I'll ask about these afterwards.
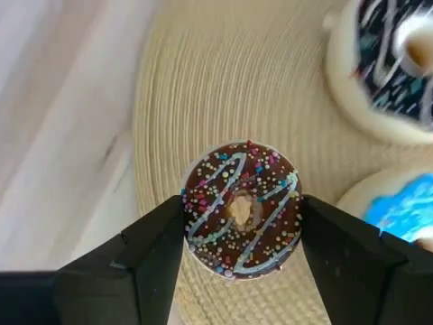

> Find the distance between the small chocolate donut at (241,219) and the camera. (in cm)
9.7 centimeters
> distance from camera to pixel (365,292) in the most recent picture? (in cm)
7.1 centimeters
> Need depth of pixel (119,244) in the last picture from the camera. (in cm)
6.9 centimeters
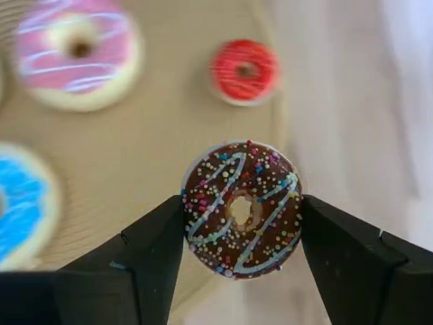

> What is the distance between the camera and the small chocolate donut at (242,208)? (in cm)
9.9 centimeters
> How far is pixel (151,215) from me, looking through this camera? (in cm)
8.8 centimeters
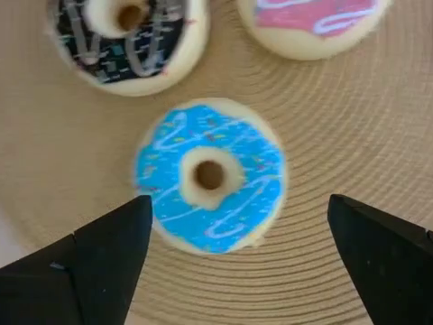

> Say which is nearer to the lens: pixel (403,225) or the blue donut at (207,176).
pixel (403,225)
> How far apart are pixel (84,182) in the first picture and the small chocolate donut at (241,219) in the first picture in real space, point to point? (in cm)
8.8 centimeters
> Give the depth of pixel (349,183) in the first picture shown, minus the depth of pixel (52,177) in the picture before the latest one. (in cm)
-5.5 centimeters
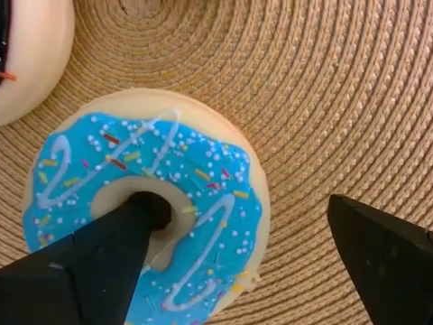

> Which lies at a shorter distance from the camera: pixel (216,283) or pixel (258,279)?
pixel (216,283)
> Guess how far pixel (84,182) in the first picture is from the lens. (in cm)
14.6 centimeters
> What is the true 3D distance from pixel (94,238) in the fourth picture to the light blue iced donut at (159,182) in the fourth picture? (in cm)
2.3 centimeters
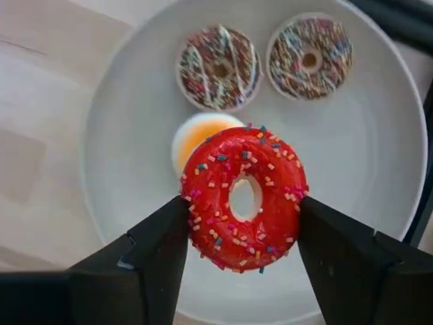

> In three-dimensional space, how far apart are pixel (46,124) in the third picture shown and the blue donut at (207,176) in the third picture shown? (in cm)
10.3 centimeters
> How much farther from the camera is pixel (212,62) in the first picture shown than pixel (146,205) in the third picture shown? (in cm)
4.9 centimeters
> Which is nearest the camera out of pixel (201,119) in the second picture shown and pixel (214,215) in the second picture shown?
pixel (214,215) in the second picture shown
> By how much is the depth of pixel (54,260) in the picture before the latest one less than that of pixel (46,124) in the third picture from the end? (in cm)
11.5 centimeters
